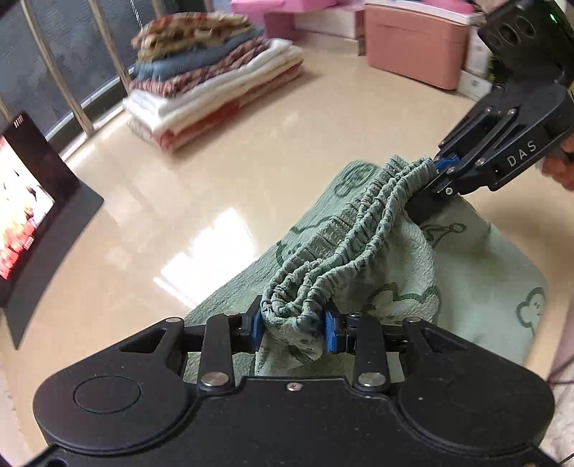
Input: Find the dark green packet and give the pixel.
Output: dark green packet not visible
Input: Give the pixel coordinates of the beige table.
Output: column 222, row 187
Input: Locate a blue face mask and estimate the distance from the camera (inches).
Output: can't see any blue face mask
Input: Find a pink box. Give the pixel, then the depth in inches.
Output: column 416, row 42, 12.7 inches
